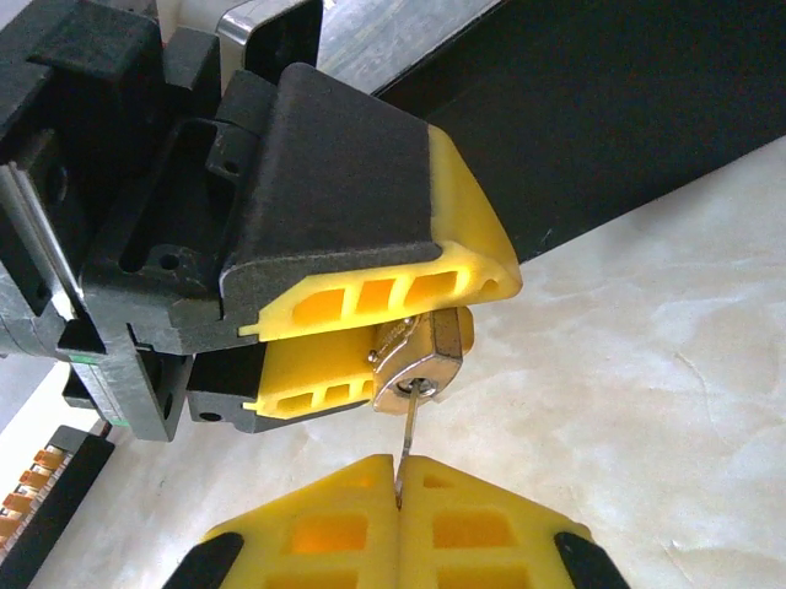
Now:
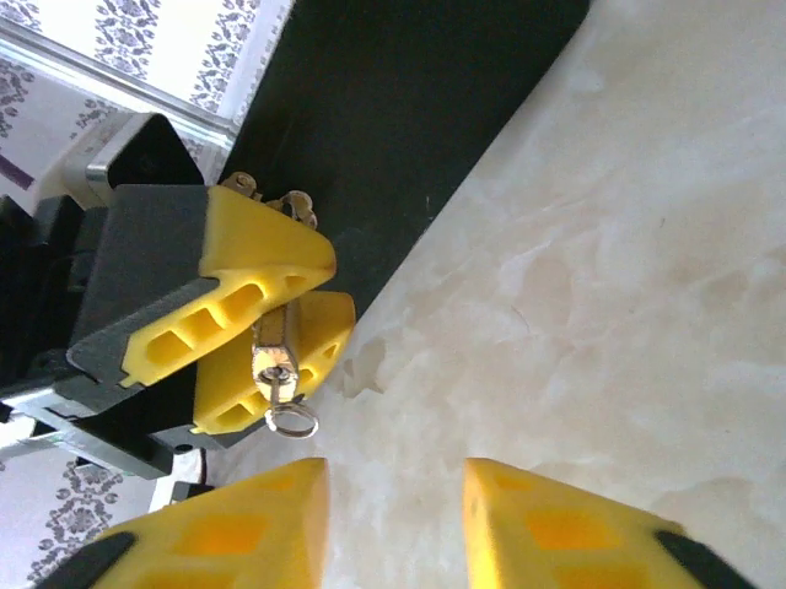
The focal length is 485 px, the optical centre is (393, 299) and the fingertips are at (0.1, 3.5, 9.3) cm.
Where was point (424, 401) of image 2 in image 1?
[511, 427]
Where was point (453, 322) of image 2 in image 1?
[572, 348]
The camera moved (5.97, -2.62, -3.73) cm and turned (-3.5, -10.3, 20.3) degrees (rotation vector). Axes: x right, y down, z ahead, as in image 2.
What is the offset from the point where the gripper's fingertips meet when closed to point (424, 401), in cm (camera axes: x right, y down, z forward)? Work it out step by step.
Match in image 1: (511, 427)
Lens distortion: small
With the camera's turn undone = (511, 427) rotated by (3.5, 10.3, -20.3) degrees = (640, 337)
Shift in x = 640 - 424 = 216 px
Pixels from centre = 640 - 393 = 247 px
Depth = (focal length * move right - pixels from centre * move ahead) / shift = (485 * 5.97 - 247 * (-3.73)) / 216 = (2895.45 - (-921.31)) / 216 = 3816.76 / 216 = 17.7 cm
Right of the camera = (x - centre x) * depth / focal length = (424 - 393) * 17.7 / 485 = 1.1 cm
Down from the camera = (y - centre y) * depth / focal length = (401 - 299) * 17.7 / 485 = 3.7 cm
Offset = (right, down, depth) - fingertips = (1.1, 3.7, 17.7) - (0.1, 3.5, 9.3) = (1.0, 0.2, 8.4) cm
Between the fingers? no
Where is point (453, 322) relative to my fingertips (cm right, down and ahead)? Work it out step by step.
Match in image 1: (572, 348)
Lens distortion: small
With the camera's turn undone = (572, 348) rotated by (3.5, 10.3, -20.3) degrees = (679, 235)
Shift in x = 679 - 453 = 226 px
Pixels from centre = 679 - 393 = 286 px
Depth = (focal length * move right - pixels from centre * move ahead) / shift = (485 * 5.97 - 286 * (-3.73)) / 226 = (2895.45 - (-1066.78)) / 226 = 3962.23 / 226 = 17.5 cm
Right of the camera = (x - centre x) * depth / focal length = (453 - 393) * 17.5 / 485 = 2.2 cm
Down from the camera = (y - centre y) * depth / focal length = (322 - 299) * 17.5 / 485 = 0.8 cm
Offset = (right, down, depth) - fingertips = (2.2, 0.8, 17.5) - (0.1, 3.5, 9.3) = (2.1, -2.7, 8.2) cm
Between the fingers? no
